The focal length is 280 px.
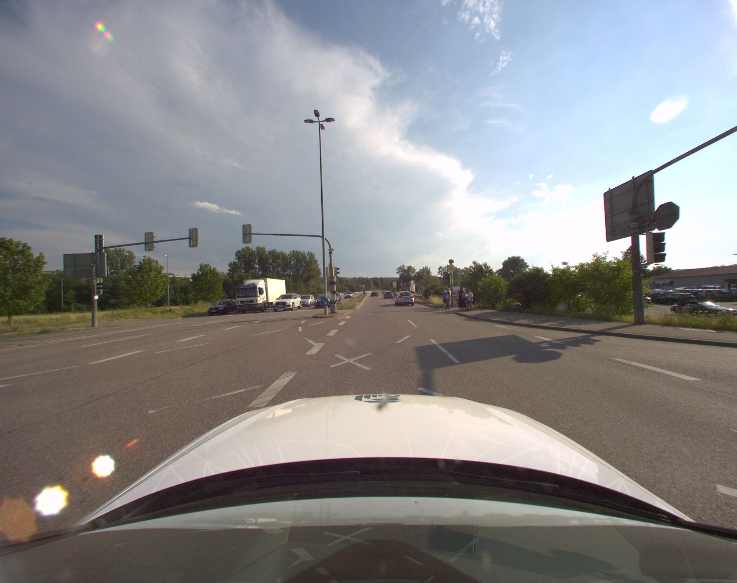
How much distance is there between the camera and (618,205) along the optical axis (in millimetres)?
11717

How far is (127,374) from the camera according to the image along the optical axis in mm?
5340

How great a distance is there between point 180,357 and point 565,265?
17692 millimetres

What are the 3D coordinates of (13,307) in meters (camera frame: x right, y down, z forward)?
(-34.03, 1.66, 26.04)

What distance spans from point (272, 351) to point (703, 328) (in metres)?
14.0

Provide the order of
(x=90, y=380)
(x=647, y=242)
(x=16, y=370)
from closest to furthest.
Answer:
(x=90, y=380), (x=16, y=370), (x=647, y=242)

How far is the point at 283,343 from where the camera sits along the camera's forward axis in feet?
27.4

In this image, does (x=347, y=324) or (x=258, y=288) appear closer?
(x=347, y=324)

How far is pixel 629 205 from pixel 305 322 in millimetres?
14825

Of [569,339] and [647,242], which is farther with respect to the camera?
[647,242]

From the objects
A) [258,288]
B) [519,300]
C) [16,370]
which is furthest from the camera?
[258,288]

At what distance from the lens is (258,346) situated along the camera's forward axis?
25.4ft

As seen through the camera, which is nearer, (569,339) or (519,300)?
(569,339)

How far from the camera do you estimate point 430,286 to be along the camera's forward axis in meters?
43.1

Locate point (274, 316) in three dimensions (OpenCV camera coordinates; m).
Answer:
(-7.07, 1.87, 19.76)

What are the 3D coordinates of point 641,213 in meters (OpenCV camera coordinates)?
(10.30, -2.91, 10.62)

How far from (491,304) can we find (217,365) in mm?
19803

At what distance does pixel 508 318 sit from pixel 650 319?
16.1 feet

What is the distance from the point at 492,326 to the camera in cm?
1149

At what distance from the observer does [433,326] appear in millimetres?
11616

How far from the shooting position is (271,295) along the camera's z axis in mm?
29859

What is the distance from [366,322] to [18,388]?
1037cm

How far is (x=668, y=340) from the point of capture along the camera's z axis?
315 inches
